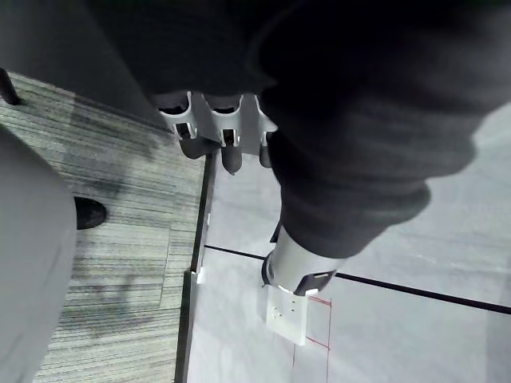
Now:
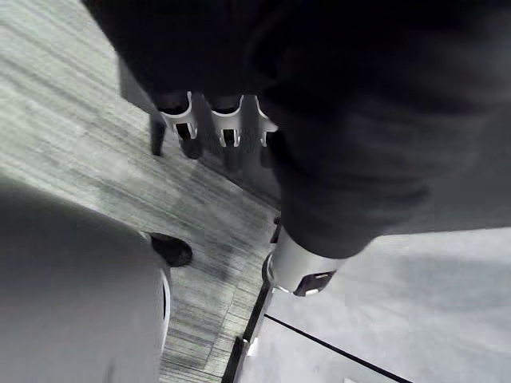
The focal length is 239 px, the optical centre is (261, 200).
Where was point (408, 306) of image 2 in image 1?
hidden
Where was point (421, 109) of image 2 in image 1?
on the gripper
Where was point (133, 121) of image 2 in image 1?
out of view
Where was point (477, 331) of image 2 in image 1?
hidden
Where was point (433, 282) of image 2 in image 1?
hidden
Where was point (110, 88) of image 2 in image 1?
out of view
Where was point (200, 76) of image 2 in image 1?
on the gripper
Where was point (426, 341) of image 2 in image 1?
hidden
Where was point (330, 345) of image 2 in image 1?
[257, 254]
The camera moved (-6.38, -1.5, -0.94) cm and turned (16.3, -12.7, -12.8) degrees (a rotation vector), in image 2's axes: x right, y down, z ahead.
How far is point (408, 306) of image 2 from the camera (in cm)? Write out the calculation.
Match in image 1: hidden, so can't triangulate
Depth ~ 32.3 cm
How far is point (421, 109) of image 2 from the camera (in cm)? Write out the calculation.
Match in image 1: it moves with the camera, so can't triangulate
Depth ~ 4.5 cm
